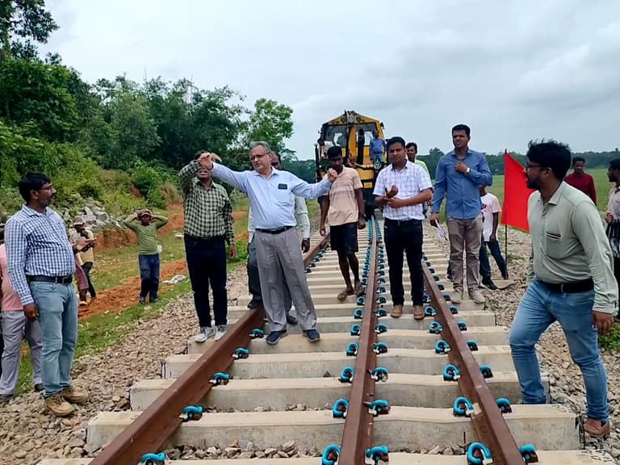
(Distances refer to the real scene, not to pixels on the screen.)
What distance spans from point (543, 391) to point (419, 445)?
3.06 feet

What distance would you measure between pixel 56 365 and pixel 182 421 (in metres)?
1.48

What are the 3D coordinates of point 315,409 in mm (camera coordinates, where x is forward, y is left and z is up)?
(3561, -38, -1184)

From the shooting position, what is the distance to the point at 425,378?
3.69 meters

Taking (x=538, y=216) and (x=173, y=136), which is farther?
(x=173, y=136)

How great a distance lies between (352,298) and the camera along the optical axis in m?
6.20

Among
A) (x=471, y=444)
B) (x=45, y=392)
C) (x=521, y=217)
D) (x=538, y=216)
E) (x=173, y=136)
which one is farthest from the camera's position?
(x=173, y=136)

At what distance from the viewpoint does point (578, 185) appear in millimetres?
6587

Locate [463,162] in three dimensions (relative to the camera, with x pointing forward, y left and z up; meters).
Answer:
(5.76, -1.69, 0.77)

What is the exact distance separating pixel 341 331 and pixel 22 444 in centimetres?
271

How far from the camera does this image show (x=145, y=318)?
7165 millimetres

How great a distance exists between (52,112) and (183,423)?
18718mm

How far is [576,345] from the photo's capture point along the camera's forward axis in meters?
3.12

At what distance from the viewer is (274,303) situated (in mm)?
4716

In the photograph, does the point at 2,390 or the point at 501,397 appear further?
the point at 2,390

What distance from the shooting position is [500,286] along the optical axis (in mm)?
7315

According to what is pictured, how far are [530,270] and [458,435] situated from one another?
5998mm

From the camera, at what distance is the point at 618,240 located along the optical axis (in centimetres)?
583

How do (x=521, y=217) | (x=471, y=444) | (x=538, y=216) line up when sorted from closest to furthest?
(x=471, y=444)
(x=538, y=216)
(x=521, y=217)

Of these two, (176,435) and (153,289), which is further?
(153,289)

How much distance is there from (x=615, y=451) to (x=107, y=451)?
2.77 m

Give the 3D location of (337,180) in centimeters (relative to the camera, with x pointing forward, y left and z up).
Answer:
(612, -33, 60)

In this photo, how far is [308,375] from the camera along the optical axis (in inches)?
163
